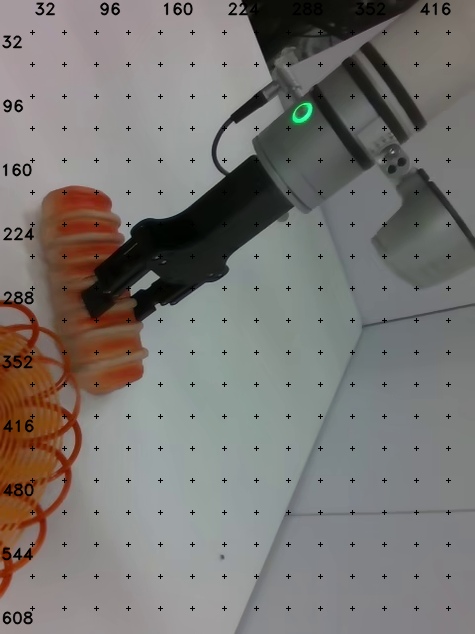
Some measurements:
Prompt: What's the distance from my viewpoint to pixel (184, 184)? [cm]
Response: 63 centimetres.

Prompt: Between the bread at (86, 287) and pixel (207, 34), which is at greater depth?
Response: Pixel (207, 34).

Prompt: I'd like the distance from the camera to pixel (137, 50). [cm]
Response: 61 centimetres.

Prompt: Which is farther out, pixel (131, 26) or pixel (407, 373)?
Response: Pixel (407, 373).

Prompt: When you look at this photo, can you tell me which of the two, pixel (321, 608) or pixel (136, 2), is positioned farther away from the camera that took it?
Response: Pixel (136, 2).

